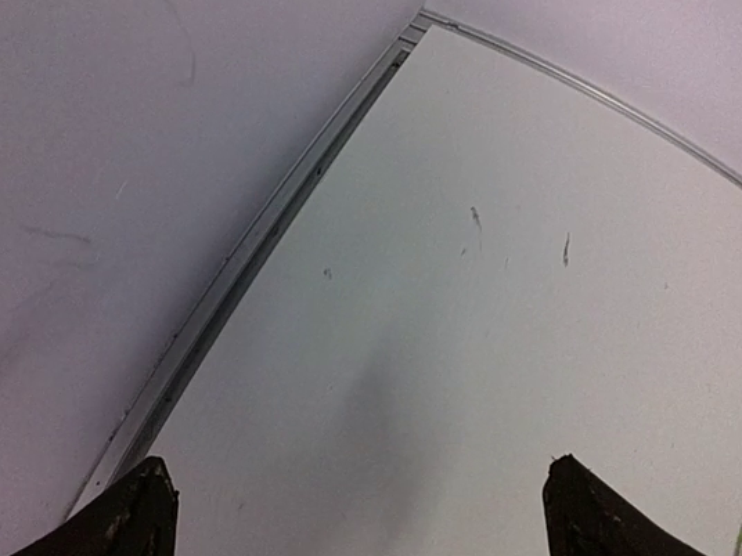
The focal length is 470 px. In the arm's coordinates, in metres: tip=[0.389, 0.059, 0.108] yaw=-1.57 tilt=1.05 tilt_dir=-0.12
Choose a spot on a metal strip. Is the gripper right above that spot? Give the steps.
Metal strip: pixel (267, 234)
Going straight down, the gripper lands at: (315, 505)
Error right in the picture ≈ -0.033 m
Error up in the picture ≈ 0.139 m
Picture right, in the arm's axes = (cos(yaw), sin(yaw)) = (cos(-1.57), sin(-1.57)) = (0.001, -1.000)
Picture up, in the arm's axes = (-sin(yaw), cos(yaw)) = (1.000, 0.001)
Move = error right · picture right + error up · picture up = -0.033 · (0.001, -1.000) + 0.139 · (1.000, 0.001) = (0.139, 0.033) m
Goal = tip + move = (0.389, 0.059) + (0.139, 0.033) = (0.528, 0.092) m
Distance to move = √(0.139² + 0.033²) = 0.143 m
Lined up (within 0.02 m)? 0.143 ≥ 0.02, so no
